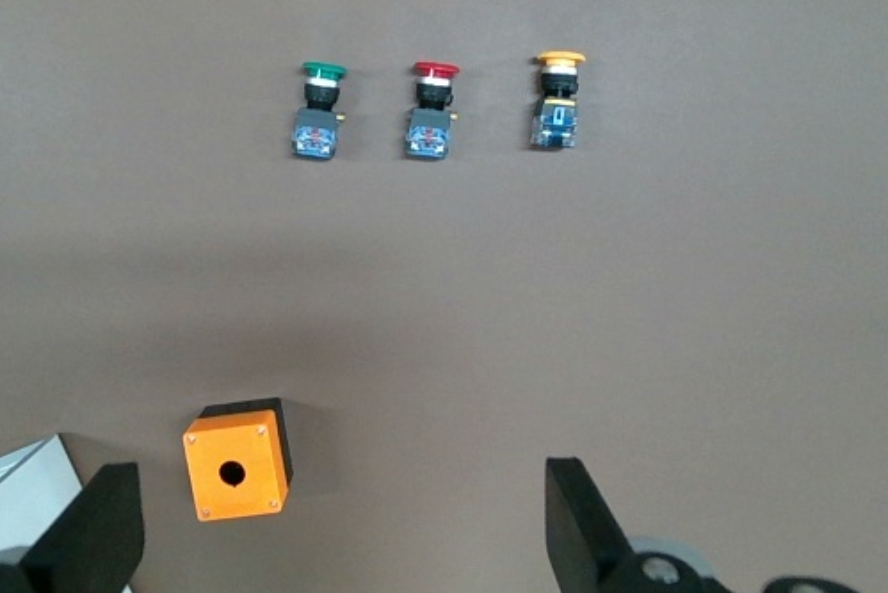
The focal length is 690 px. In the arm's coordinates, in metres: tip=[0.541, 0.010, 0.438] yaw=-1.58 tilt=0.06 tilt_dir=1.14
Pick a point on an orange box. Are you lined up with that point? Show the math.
Orange box: at (235, 442)
Going straight down, the gripper lands at: (400, 243)
Offset right in the image ≈ -0.136 m
Offset up in the image ≈ -0.158 m
Image right, in the arm's axes = (cos(yaw), sin(yaw)) = (cos(-1.58), sin(-1.58)) = (-0.009, -1.000)
Image up, in the arm's axes = (-sin(yaw), cos(yaw)) = (1.000, -0.009)
Move = offset right × image right + offset up × image up = -0.136 × (-0.009, -1.000) + (-0.158) × (1.000, -0.009) = (-0.157, 0.137) m
Target = tip + move = (0.541, 0.010) + (-0.157, 0.137) = (0.384, 0.147) m
Length of the move = √((-0.157)² + 0.137²) = 0.208 m
Lined up (within 0.02 m)? 0.208 ≥ 0.02, so no
